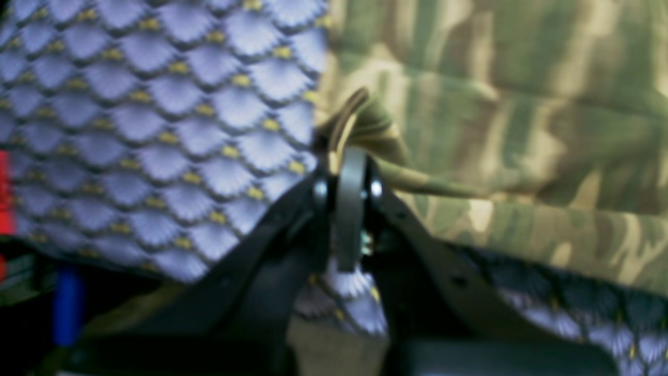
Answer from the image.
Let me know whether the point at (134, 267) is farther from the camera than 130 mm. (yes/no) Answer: Yes
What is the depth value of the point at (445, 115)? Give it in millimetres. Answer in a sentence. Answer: The camera is separated from the point at (445, 115) by 157 mm.
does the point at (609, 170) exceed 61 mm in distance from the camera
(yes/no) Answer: Yes
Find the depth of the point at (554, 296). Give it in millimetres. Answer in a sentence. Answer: The distance between the lens and the point at (554, 296) is 161 mm.
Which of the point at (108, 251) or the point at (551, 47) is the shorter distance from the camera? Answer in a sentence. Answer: For the point at (108, 251) versus the point at (551, 47), closer to the camera is the point at (551, 47).
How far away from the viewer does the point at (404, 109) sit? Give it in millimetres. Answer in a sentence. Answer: The distance from the camera to the point at (404, 109) is 158 mm.
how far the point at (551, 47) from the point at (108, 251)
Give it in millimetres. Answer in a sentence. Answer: Going straight from the point at (551, 47) to the point at (108, 251) covers 283 mm.
